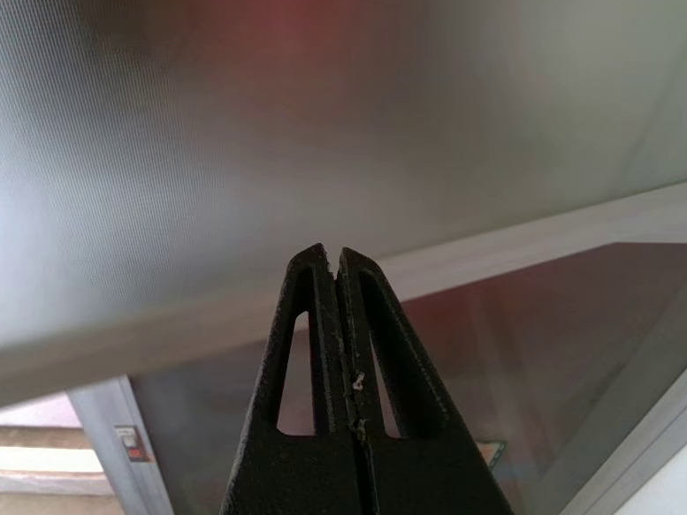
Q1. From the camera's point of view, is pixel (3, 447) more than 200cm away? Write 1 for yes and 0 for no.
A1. 0

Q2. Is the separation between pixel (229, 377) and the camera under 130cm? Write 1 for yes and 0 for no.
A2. 1

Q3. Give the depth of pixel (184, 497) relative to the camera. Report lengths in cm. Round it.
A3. 75cm.

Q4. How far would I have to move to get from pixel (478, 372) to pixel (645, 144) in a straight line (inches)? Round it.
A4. 11in.

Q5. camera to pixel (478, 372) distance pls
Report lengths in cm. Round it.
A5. 56cm.

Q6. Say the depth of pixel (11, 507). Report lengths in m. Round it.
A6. 1.08m.

